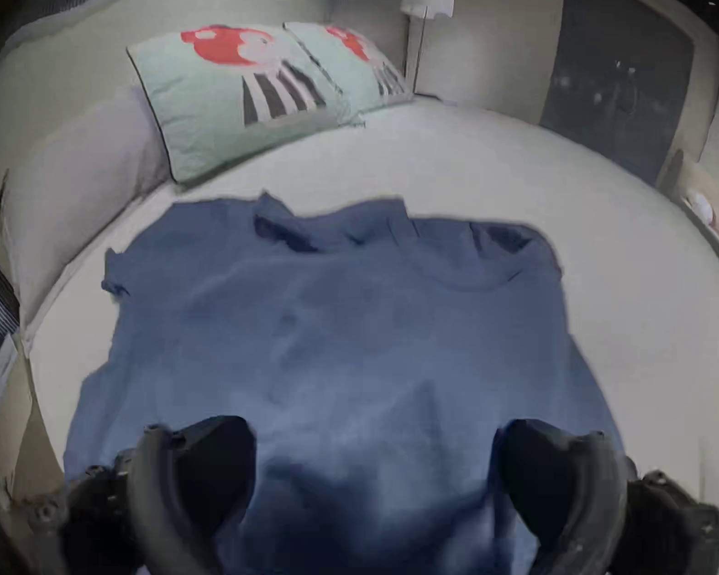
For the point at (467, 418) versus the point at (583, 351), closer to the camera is the point at (467, 418).
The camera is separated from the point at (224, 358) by 5.4 inches.
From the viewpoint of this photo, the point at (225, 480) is 2.5 inches away.
